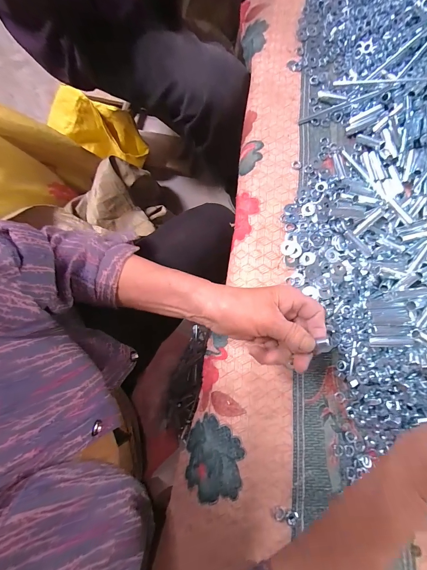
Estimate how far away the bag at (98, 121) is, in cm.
77.2
